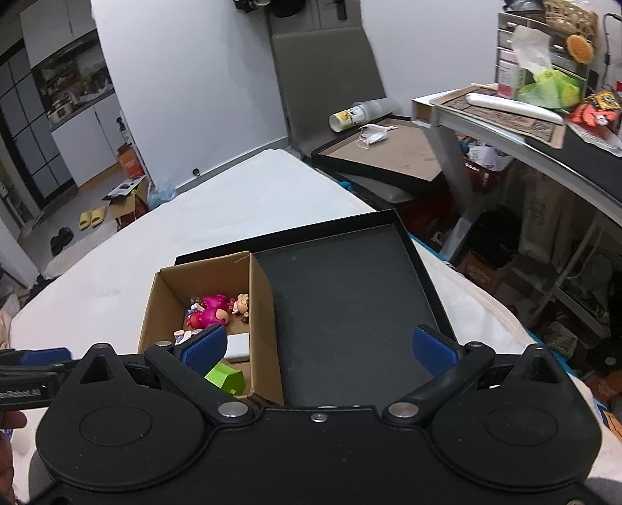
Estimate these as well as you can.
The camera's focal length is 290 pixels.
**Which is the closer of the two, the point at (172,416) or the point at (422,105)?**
The point at (172,416)

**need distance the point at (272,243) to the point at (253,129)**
1400 millimetres

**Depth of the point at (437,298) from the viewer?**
367 millimetres

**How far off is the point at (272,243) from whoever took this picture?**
505 millimetres

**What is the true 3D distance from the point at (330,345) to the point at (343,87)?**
846 millimetres

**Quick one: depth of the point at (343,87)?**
859 millimetres

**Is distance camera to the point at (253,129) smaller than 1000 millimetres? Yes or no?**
No

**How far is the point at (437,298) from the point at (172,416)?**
371 millimetres

